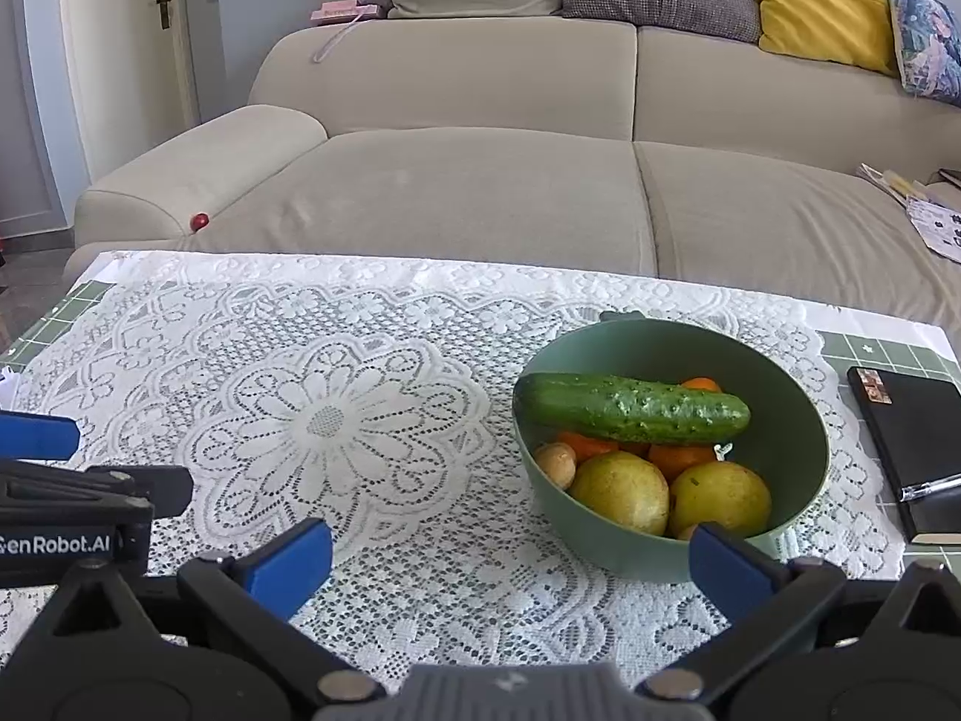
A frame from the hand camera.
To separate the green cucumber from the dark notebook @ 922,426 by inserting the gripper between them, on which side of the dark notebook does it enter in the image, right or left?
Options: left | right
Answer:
left
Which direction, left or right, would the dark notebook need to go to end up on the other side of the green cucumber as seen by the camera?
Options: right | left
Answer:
left
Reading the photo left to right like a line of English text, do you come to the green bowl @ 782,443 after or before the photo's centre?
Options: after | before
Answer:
after
